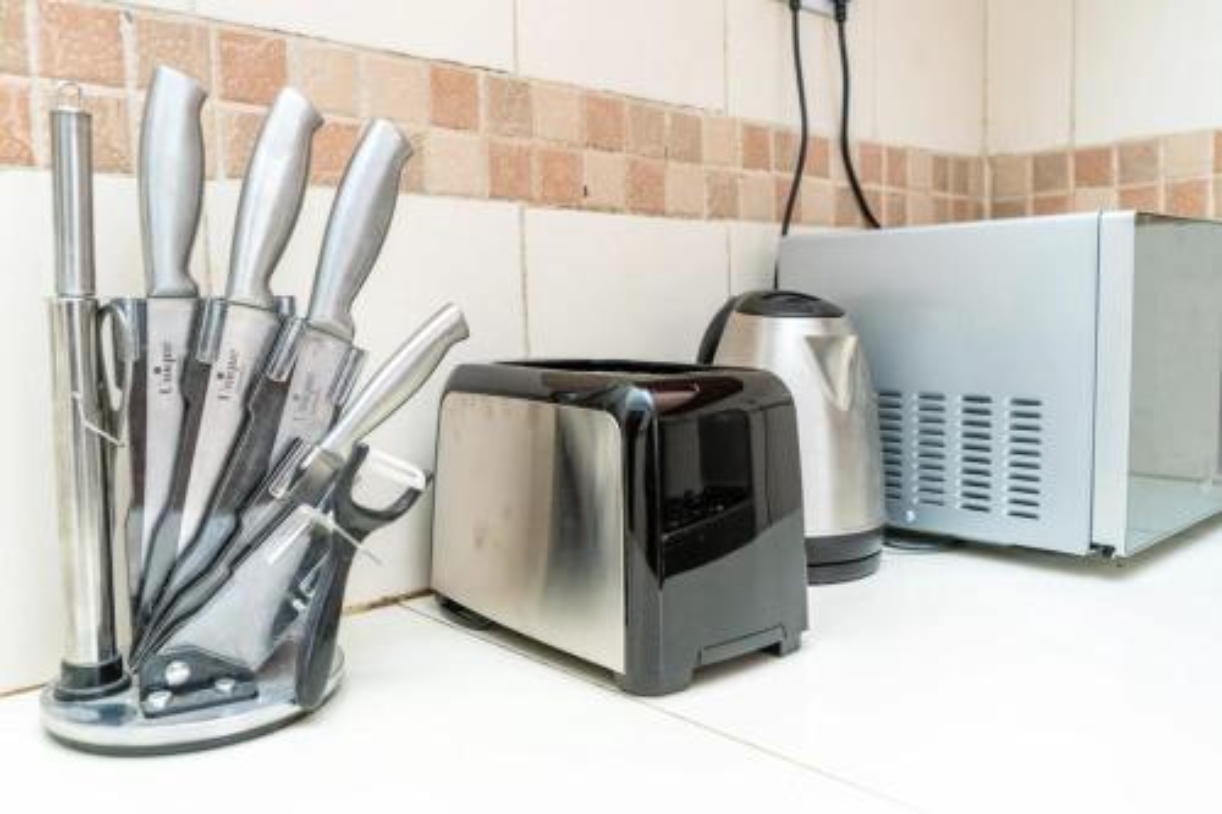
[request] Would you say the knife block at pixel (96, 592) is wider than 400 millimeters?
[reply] No.
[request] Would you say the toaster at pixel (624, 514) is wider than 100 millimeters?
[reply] Yes.
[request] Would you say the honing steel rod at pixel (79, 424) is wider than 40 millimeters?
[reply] No.
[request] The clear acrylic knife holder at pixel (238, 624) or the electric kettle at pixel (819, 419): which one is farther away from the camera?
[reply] The electric kettle.
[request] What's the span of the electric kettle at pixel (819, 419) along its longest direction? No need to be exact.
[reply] About 216 millimeters.
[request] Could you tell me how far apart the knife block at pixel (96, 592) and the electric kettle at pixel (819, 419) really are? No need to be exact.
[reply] About 520 millimeters.
